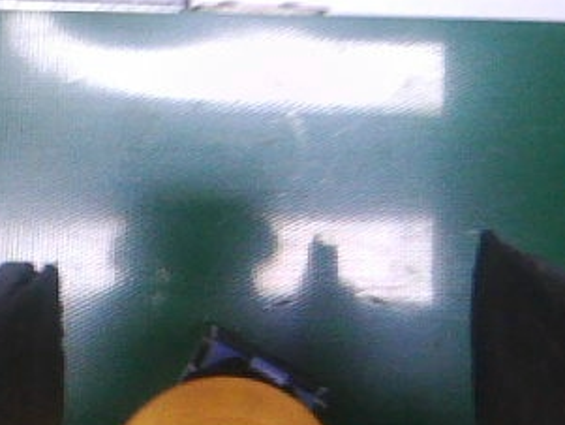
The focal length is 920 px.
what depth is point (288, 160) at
8.5 inches

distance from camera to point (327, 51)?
8.5 inches

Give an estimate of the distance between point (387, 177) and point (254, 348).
2.0 inches

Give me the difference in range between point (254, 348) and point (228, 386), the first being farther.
1.9 inches

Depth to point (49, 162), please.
8.4 inches

